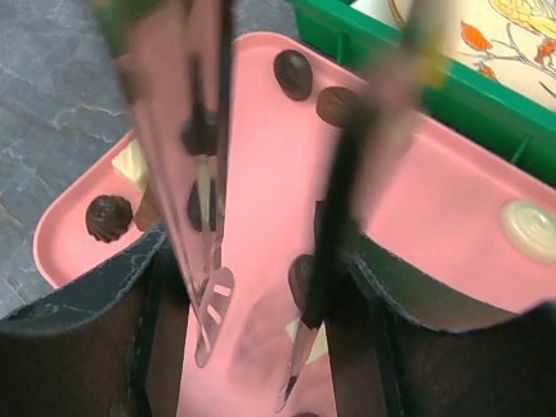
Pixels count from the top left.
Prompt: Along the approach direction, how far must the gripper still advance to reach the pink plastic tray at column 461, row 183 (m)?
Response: About 0.093 meters, forward only.

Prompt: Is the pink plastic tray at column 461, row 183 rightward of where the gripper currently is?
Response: yes

